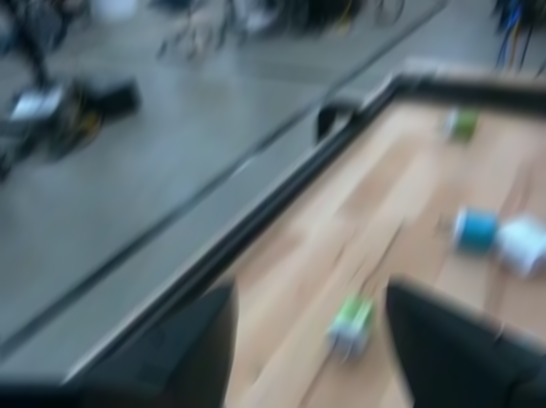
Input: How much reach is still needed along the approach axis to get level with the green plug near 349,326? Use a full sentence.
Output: The gripper's remaining advance to be level with the green plug near 349,326 is 0.160 meters.
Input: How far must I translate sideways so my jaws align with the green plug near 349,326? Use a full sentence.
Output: Laterally, the green plug near 349,326 lies away from the gripper tips by 0.045 meters to the right.
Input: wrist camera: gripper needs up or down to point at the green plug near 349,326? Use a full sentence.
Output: For pointing at the green plug near 349,326, the required shift in the wrist image is down.
